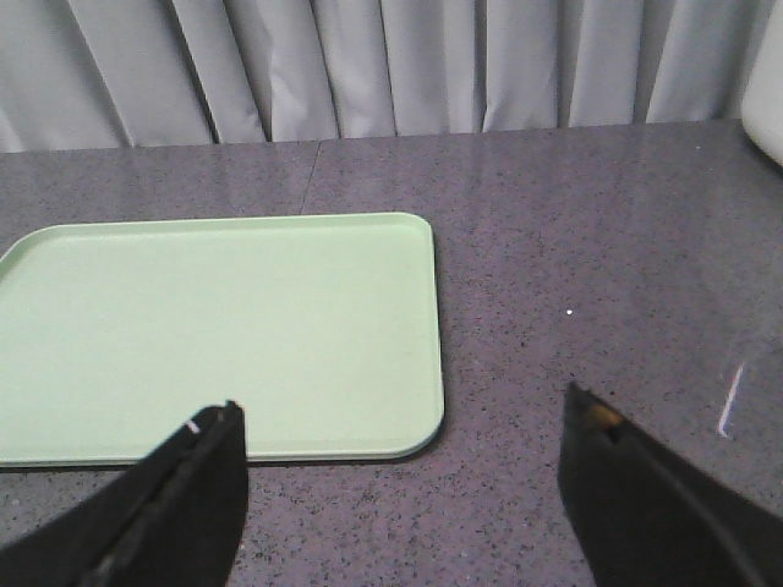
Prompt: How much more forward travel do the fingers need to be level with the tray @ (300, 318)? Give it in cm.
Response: 31.6

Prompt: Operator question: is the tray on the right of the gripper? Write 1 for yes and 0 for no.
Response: 0

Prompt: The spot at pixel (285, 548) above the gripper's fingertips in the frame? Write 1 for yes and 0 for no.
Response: 0

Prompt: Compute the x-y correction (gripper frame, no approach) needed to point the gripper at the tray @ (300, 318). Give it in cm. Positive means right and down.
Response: [-7.1, 11.6]

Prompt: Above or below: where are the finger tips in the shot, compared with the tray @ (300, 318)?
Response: below

